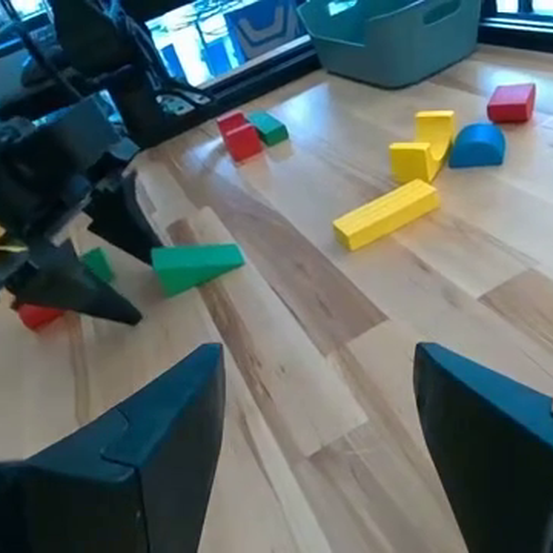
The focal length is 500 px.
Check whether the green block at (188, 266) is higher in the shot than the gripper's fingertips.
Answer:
yes
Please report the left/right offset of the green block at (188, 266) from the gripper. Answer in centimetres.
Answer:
left: 7.6 centimetres
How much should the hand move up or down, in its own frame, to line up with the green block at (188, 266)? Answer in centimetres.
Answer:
down: 6.3 centimetres
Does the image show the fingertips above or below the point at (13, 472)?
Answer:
above
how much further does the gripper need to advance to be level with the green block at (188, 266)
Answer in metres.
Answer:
about 0.242 metres
